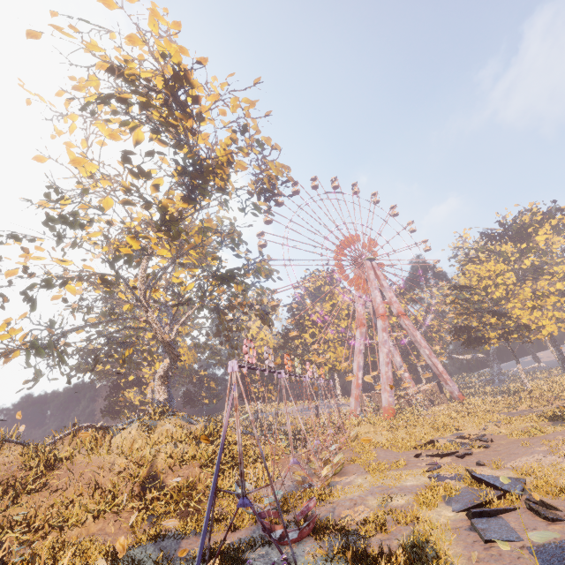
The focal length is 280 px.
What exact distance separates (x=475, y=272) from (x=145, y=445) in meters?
44.8

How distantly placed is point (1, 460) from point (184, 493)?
10.8 meters

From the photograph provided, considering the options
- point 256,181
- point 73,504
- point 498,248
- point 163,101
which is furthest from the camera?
point 498,248

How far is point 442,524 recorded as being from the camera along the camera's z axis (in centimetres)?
849

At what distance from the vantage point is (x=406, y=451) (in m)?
20.5

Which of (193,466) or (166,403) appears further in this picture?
(166,403)

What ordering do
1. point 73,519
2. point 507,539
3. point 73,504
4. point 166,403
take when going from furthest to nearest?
1. point 166,403
2. point 73,504
3. point 73,519
4. point 507,539

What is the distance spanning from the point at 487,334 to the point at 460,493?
33.6 metres

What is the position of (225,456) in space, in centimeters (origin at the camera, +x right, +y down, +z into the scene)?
(-394, 1206, 1955)

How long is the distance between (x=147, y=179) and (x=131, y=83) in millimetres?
5354

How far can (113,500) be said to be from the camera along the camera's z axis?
1444 cm

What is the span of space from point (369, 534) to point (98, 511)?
1301 cm

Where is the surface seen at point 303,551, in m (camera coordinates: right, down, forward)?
(0.67, 8.68, 9.12)

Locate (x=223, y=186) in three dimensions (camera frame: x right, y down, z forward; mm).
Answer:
(-4435, -7237, 21344)

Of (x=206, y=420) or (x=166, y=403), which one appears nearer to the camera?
(x=206, y=420)

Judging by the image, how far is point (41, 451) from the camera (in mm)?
16984

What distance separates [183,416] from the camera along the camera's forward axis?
23641 mm

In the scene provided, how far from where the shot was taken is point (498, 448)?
1733cm

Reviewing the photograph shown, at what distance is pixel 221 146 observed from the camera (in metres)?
19.9

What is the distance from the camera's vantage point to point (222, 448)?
29.0ft

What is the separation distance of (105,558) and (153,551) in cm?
155

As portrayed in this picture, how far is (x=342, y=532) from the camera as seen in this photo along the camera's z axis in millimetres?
9891

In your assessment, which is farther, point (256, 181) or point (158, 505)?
point (256, 181)
